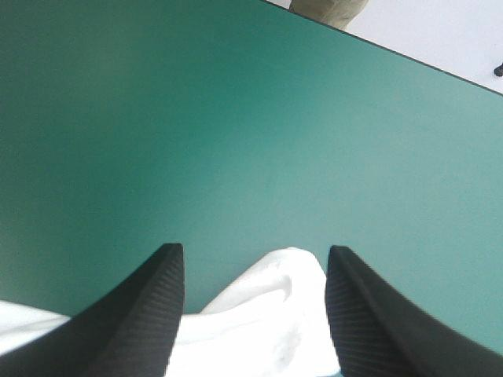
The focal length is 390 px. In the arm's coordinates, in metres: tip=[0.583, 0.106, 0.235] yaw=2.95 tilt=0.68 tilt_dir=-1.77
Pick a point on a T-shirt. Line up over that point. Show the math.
T-shirt: pixel (267, 315)
Going straight down, the gripper lands at: (249, 285)
Error right in the picture ≈ 0.013 m
Error up in the picture ≈ -0.019 m
Picture right, in the arm's axes = (cos(yaw), sin(yaw)) = (cos(2.95), sin(2.95)) = (-0.982, 0.190)
Picture up, in the arm's axes = (-sin(yaw), cos(yaw)) = (-0.190, -0.982)
Move = error right × picture right + error up × picture up = 0.013 × (-0.982, 0.190) + (-0.019) × (-0.190, -0.982) = (-0.009, 0.021) m
Target = tip + move = (0.583, 0.106) + (-0.009, 0.021) = (0.574, 0.127) m
Distance to move = √((-0.009)² + 0.021²) = 0.023 m
Lined up already (within 0.02 m)? 0.023 ≥ 0.02, so no
